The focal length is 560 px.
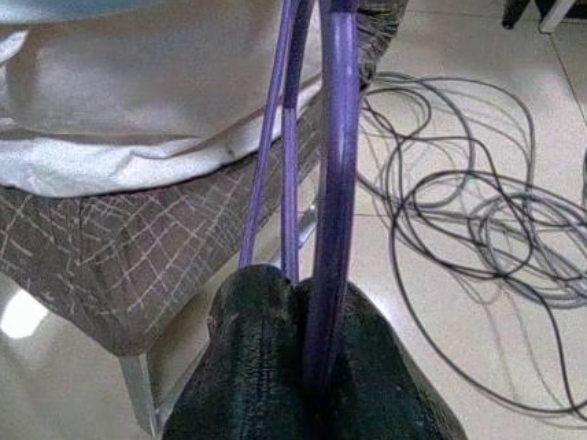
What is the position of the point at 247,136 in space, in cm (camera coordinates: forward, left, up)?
(42.8, 3.6, 6.4)

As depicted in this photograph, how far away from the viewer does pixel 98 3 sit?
0.274m

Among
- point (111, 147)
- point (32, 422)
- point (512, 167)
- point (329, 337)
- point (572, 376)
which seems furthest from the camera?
point (512, 167)

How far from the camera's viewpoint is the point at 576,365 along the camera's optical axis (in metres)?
0.873

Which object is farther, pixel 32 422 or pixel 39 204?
pixel 32 422

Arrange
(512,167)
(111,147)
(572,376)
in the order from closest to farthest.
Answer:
1. (111,147)
2. (572,376)
3. (512,167)

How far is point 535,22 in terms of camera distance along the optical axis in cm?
129.2

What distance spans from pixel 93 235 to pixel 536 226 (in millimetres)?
828

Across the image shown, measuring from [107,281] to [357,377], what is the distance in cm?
34.7

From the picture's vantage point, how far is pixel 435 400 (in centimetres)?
6.6

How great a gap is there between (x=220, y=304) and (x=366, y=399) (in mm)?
28

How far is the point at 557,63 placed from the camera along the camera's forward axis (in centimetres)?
122.9

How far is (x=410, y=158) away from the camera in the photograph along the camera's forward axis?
1042 mm

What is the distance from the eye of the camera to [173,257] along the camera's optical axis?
400 millimetres

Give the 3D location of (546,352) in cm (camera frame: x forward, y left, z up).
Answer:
(87.7, -38.9, -20.7)

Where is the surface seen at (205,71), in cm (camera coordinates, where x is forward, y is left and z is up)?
(35.6, 5.7, 9.4)

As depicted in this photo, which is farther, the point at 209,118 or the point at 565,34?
the point at 565,34

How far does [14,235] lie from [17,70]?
0.143 m

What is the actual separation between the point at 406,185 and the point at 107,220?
695 mm

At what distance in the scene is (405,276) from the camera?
914mm

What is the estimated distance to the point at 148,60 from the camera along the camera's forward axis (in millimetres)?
324

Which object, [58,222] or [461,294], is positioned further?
[461,294]

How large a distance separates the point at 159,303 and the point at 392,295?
567 mm
